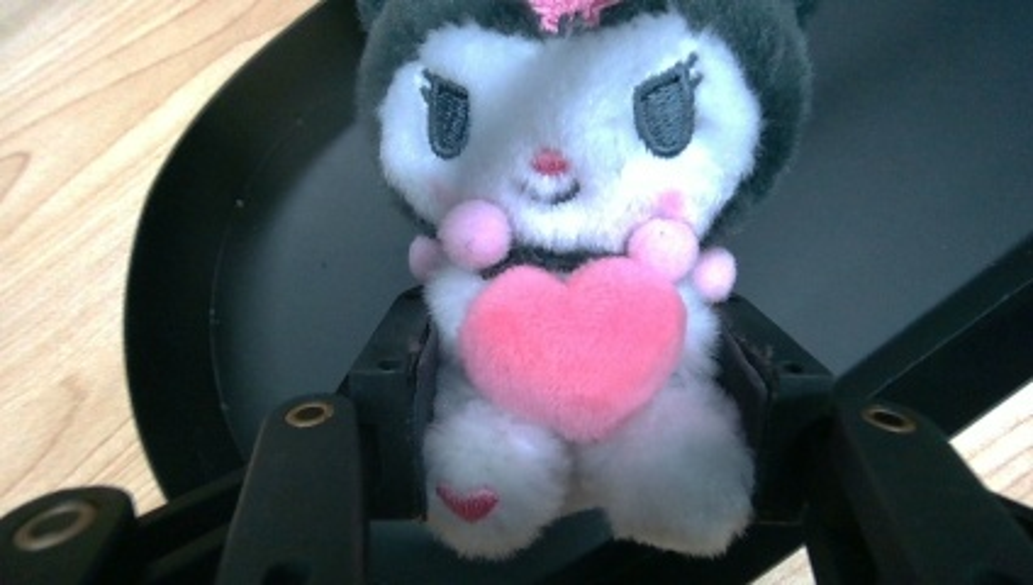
Prompt: Looking at the pink heart @ 571,344, how wide is it? Measure in cm. Leave out the unit.
Response: 2.5

Prompt: What distance separates the small plush toy @ 583,127 from the camera? Measure in cm. Leave out the unit.
Response: 6.3

Prompt: The pink heart @ 571,344 — depth? Measure in cm. Leave out the unit.
Response: 6.2

Prompt: How far do you reckon the small plush toy @ 583,127 is from the pink heart @ 571,344? Measure in cm. Leave out the unit.
Response: 2.6

